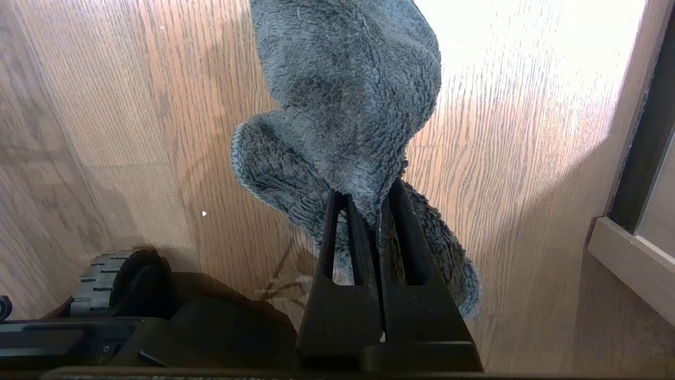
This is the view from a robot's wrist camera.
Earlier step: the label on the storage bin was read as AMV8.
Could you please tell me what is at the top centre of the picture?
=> A fluffy grey cloth
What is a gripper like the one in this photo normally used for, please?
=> Grasping and holding objects
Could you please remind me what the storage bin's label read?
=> AMV8
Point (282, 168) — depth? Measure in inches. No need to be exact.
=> 6
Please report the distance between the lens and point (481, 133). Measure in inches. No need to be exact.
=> 18
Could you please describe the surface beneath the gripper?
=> It is a wood-grain surface that looks like a floor, with bright light falling on part of it.
